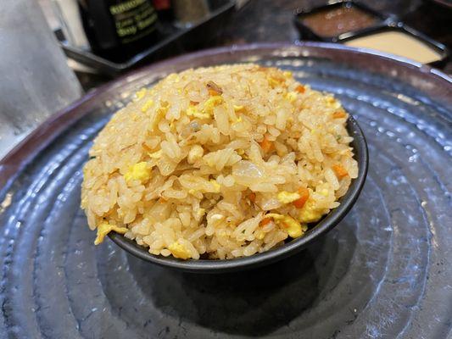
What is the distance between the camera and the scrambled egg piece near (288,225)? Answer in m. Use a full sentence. The scrambled egg piece near (288,225) lies at roughly 0.255 meters from the camera.
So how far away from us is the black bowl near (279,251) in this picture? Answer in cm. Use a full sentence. From the viewpoint of this photo, the black bowl near (279,251) is 24.7 centimeters away.
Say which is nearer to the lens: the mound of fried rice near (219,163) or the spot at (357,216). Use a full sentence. Between the mound of fried rice near (219,163) and the spot at (357,216), the one closer to the camera is the mound of fried rice near (219,163).
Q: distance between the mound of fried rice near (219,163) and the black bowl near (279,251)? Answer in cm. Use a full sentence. Measured in 3D, the distance from the mound of fried rice near (219,163) to the black bowl near (279,251) is 4.1 centimeters.
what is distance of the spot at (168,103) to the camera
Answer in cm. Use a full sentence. The distance between the lens and the spot at (168,103) is 27.1 centimeters.
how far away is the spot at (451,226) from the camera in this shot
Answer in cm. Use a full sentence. The estimated depth of the spot at (451,226) from the camera is 28.1 centimeters.
